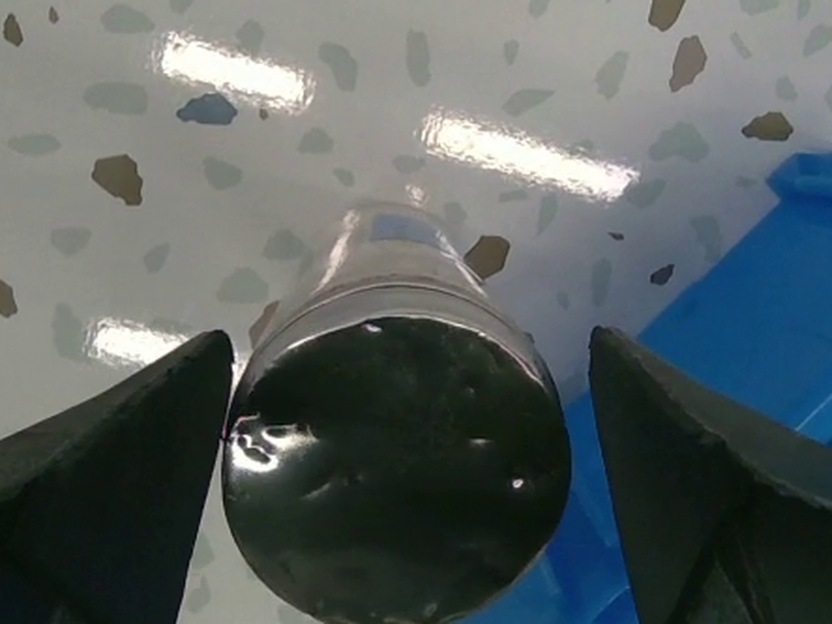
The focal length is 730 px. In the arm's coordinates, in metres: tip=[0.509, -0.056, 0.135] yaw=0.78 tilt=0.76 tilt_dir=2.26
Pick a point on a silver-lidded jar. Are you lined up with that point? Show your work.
Silver-lidded jar: at (396, 448)
Spot straight below the gripper: (412, 340)
Offset right in the picture ~ -0.004 m
Offset up in the picture ~ -0.009 m
Picture right, in the arm's axes = (cos(yaw), sin(yaw)) = (cos(0.78), sin(0.78)) = (0.711, 0.703)
Picture up, in the arm's axes = (-sin(yaw), cos(yaw)) = (-0.703, 0.711)
Move = offset right * picture right + offset up * picture up = -0.004 * (0.711, 0.703) + (-0.009) * (-0.703, 0.711) = (0.003, -0.009) m
New position = tip + move = (0.509, -0.056) + (0.003, -0.009) = (0.512, -0.065) m
Length of the move = sqrt(0.003**2 + (-0.009)**2) = 0.009 m
Lined up (within 0.02 m)? 0.009 < 0.02, so yes
